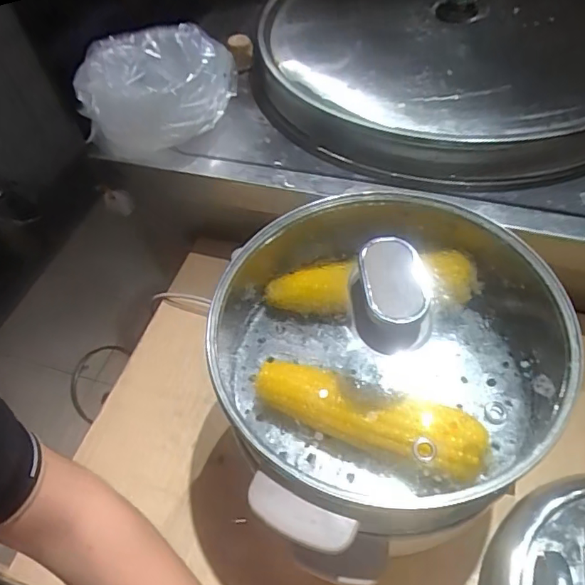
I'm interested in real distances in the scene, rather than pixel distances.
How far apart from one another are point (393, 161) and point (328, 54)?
0.193m

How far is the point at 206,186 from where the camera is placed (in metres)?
0.661

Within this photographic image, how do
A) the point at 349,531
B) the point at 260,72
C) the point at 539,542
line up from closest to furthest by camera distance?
the point at 349,531, the point at 539,542, the point at 260,72

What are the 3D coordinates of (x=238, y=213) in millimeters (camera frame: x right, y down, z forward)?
(-71, -105, 673)

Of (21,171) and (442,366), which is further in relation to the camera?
(21,171)

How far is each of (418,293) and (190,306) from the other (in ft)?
1.377

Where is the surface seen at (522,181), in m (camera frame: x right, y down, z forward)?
(0.270, -0.130, 0.596)

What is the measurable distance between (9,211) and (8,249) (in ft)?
0.378

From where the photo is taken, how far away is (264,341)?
1.687 feet

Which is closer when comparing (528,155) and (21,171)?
(528,155)

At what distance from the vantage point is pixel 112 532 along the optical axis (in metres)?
0.323

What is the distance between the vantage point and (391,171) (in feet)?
2.044

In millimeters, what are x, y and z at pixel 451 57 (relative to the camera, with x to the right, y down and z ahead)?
(231, -342, 737)

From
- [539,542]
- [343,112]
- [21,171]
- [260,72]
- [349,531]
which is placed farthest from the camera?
[21,171]

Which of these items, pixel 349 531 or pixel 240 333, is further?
pixel 240 333

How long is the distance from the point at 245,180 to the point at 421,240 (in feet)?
0.823

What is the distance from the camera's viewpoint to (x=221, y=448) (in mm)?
580

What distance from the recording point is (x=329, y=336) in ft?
1.628

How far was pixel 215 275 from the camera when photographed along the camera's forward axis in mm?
780

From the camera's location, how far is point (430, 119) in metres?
0.634

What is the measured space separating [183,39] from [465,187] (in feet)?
1.358

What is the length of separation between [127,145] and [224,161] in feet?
0.414

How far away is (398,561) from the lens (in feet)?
1.598
